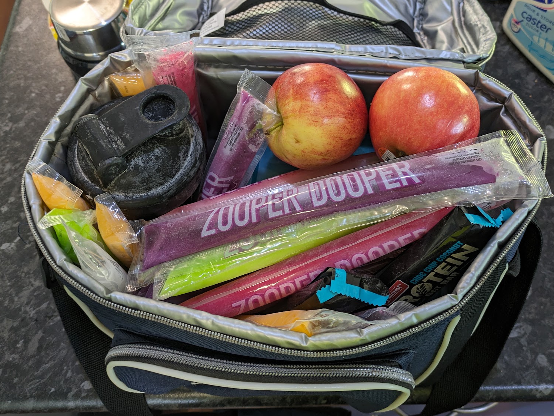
distance from camera to the mesh pocket inside lid at pixel (308, 23)	487 mm
the green ice pop at pixel (257, 252) depth estimate	381 mm
the green ice pop at pixel (257, 252) to the mesh pocket inside lid at pixel (308, 23) straight line	202 mm
the black flask lid at pixel (139, 152) depth	385 mm
depth reading for the pink ice pop at pixel (314, 265)	379 mm
the protein bar wrapper at pixel (440, 255) z-depth	367 mm
the clear plastic wrapper at pixel (358, 193) to the protein bar wrapper at pixel (440, 255) straight line	61 mm
